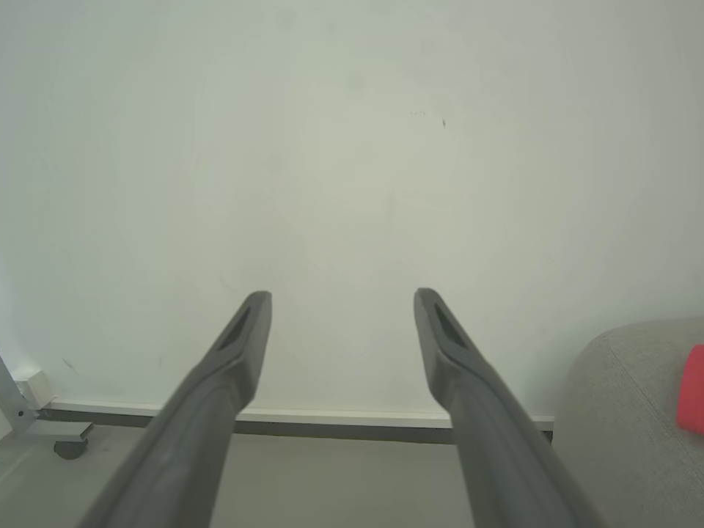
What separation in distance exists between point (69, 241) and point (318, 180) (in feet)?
1.66

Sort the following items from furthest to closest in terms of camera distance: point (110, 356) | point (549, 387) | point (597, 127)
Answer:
point (110, 356) > point (549, 387) > point (597, 127)

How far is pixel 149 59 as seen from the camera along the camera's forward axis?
547mm

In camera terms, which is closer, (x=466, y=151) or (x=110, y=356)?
(x=466, y=151)

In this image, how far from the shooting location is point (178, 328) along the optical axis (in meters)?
0.69

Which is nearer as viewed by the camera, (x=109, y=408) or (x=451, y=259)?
(x=451, y=259)

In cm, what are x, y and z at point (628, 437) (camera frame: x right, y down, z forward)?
(26.5, 16.5, 32.1)

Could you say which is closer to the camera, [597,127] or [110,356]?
[597,127]

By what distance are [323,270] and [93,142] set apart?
1.426 ft

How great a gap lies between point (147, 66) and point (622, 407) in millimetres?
752

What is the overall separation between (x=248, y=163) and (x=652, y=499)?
611 mm

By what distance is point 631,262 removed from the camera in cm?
50.0

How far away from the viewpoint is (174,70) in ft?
1.79

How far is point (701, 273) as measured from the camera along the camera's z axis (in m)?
0.48

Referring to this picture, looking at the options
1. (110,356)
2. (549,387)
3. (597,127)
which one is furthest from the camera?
(110,356)

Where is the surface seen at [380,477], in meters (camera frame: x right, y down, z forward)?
(0.052, 0.383, 0.615)

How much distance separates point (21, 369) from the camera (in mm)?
795

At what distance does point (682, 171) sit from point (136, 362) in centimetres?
97.9

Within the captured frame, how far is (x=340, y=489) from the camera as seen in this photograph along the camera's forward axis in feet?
1.98

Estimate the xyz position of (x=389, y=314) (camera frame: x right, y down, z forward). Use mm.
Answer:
(63, 86, 599)

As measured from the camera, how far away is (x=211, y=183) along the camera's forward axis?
58.8 cm

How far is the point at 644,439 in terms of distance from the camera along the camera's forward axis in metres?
0.30

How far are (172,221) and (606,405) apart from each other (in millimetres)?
670
